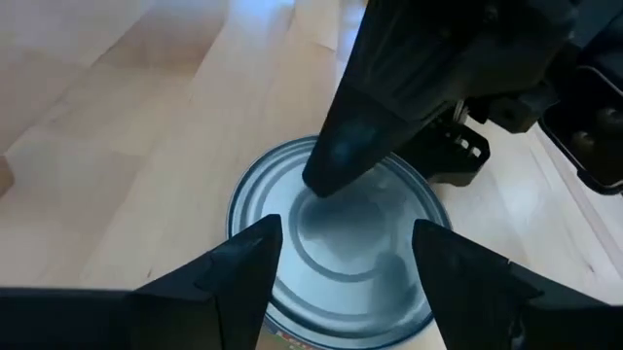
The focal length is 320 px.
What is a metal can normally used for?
It is used to store and preserve food or other goods.
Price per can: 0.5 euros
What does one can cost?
One can costs 0.5 euros.
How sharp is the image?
Slightly soft and blurry
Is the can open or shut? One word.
Shut
How far away from the viewer does the spot at x=366, y=185 sit (millimeters)? Tell me briefly.
Depth: 124 mm.
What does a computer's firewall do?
Blocks unwanted network traffic
